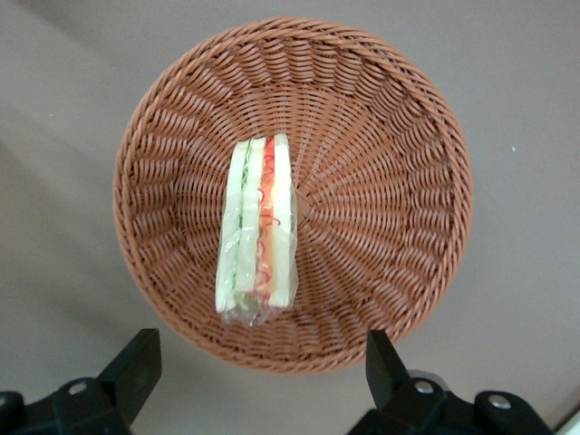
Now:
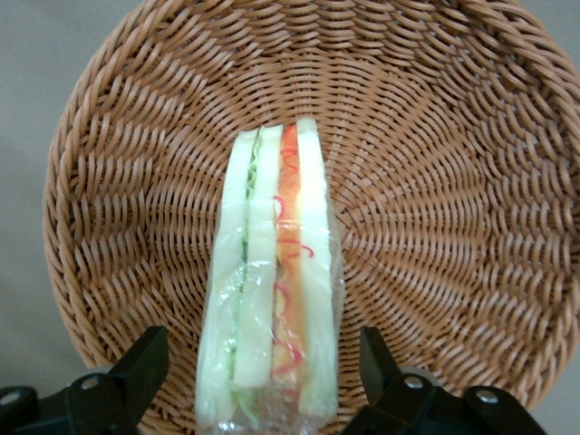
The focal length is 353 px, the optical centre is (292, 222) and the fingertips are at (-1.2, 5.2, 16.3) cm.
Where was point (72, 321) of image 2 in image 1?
[132, 266]
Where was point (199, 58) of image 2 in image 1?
[209, 93]
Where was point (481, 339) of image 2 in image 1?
[400, 278]
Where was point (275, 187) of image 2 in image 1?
[259, 182]
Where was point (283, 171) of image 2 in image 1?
[264, 171]
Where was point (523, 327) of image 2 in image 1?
[423, 270]
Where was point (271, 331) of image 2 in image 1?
[255, 265]
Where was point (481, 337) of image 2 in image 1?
[400, 277]
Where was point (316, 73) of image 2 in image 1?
[289, 100]
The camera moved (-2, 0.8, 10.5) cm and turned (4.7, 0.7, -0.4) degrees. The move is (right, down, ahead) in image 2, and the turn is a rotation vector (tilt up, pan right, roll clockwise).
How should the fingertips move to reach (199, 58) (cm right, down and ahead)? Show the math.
Match in image 1: (209, 93)
Lens distortion: small
With the camera's turn undone = (209, 93) rotated by (-4.7, -0.7, 0.4) degrees = (207, 124)
Shift in y = 124 - 58 = 66 px
Pixels from centre = 124 - 222 = -98 px
Depth = (focal length * move down - pixels from centre * move ahead) / shift = (353 * 0.8 - (-98) * 10.5) / 66 = (282.4 - (-1029)) / 66 = 1311.4 / 66 = 19.9 cm
Right of the camera = (x - centre x) * depth / focal length = (199 - 292) * 19.9 / 353 = -5.2 cm
Down from the camera = (y - centre y) * depth / focal length = (58 - 222) * 19.9 / 353 = -9.2 cm
From the fingertips = (right, down, depth) - fingertips = (-5.2, -9.2, 19.9) - (-1.2, 5.2, 16.3) = (-4.0, -14.4, 3.6) cm
Between the fingers? no
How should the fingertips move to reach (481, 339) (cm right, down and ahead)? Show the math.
Match in image 1: (400, 278)
Lens distortion: small
With the camera's turn undone = (400, 278) rotated by (-4.7, -0.7, 0.4) degrees = (397, 309)
Shift in x = 397 - 481 = -84 px
Pixels from centre = 397 - 292 = 105 px
Depth = (focal length * move right - pixels from centre * move ahead) / shift = (353 * (-2) - 105 * 10.5) / (-84) = (-706 - 1102.5) / (-84) = -1808.5 / (-84) = 21.5 cm
Right of the camera = (x - centre x) * depth / focal length = (481 - 292) * 21.5 / 353 = 11.5 cm
Down from the camera = (y - centre y) * depth / focal length = (339 - 222) * 21.5 / 353 = 7.1 cm
From the fingertips = (right, down, depth) - fingertips = (11.5, 7.1, 21.5) - (-1.2, 5.2, 16.3) = (12.7, 1.9, 5.2) cm
Between the fingers? no
